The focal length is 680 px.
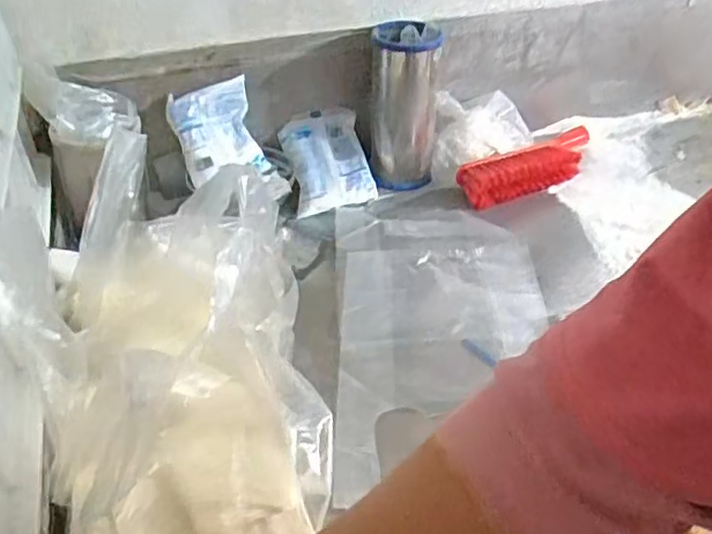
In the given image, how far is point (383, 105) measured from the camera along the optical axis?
1.015m

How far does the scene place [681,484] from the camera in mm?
291

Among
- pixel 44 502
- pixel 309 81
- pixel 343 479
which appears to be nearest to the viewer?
pixel 44 502

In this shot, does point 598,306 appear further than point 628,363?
Yes

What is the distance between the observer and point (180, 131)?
894 mm

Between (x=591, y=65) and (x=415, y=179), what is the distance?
0.403m

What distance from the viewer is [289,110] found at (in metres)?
0.980

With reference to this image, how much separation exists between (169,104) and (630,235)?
63.6 centimetres

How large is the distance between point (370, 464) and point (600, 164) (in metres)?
0.694

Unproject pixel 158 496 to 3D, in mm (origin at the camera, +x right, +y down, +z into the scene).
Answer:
(-132, 153, 457)

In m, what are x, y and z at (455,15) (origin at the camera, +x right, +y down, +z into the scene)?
(0.149, -0.378, 1.021)

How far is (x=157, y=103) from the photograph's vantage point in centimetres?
89.2

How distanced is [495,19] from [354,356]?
63.2 cm

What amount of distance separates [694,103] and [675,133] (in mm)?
121

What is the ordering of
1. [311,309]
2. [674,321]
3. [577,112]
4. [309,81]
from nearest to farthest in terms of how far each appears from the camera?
[674,321]
[311,309]
[309,81]
[577,112]

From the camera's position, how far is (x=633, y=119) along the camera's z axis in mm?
1234

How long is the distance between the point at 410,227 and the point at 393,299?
0.179 metres

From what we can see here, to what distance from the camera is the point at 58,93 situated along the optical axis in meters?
0.764

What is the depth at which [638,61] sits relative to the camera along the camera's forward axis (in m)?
1.190

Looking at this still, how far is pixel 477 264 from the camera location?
0.851 meters

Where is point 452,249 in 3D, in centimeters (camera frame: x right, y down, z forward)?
(12.2, -2.3, 87.6)

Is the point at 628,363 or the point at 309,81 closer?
the point at 628,363

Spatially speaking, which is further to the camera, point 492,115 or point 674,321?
point 492,115
